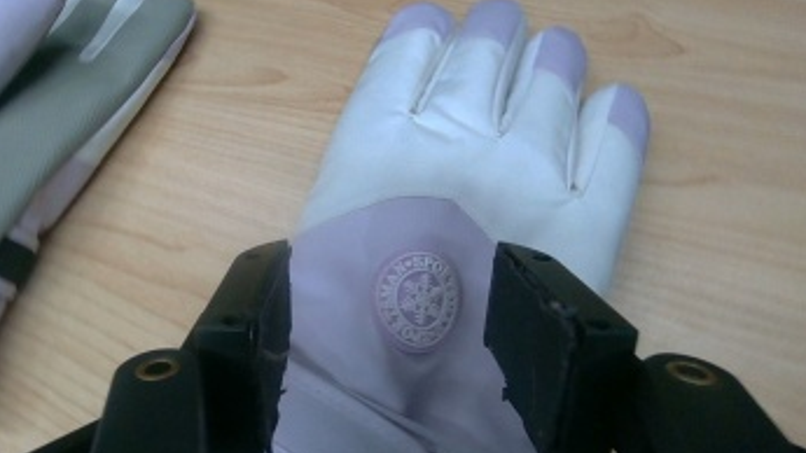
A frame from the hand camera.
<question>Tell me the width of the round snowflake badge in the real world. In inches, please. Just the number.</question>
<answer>0.9</answer>
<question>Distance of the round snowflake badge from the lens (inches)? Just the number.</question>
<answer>5.6</answer>
